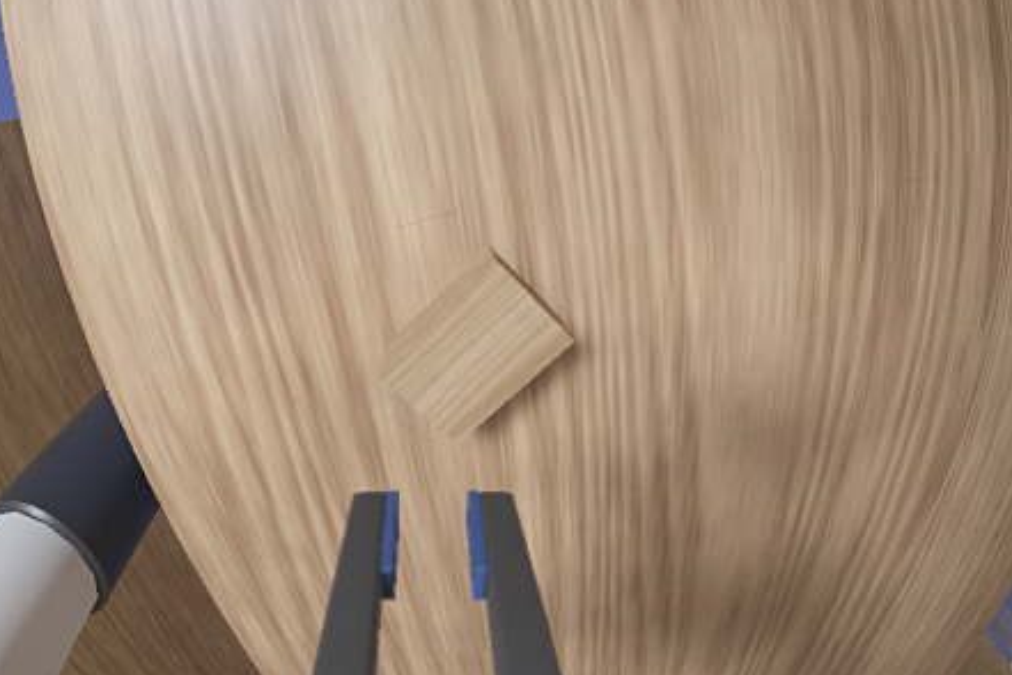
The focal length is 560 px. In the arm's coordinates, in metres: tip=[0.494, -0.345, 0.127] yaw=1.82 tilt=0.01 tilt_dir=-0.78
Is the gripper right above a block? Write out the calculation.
Block: pixel (473, 345)
Where the gripper would land: (430, 293)
Offset right in the picture ≈ 0.015 m
Offset up in the picture ≈ -0.011 m
Picture right, in the arm's axes = (cos(yaw), sin(yaw)) = (cos(1.82), sin(1.82)) = (-0.247, 0.969)
Picture up, in the arm's axes = (-sin(yaw), cos(yaw)) = (-0.969, -0.247)
Move = offset right · picture right + offset up · picture up = 0.015 · (-0.247, 0.969) + (-0.011) · (-0.969, -0.247) = (0.007, 0.017) m
Target = tip + move = (0.494, -0.345) + (0.007, 0.017) = (0.501, -0.328) m
Length of the move = √(0.007² + 0.017²) = 0.018 m
Lined up (within 0.02 m)? 0.018 < 0.02, so yes
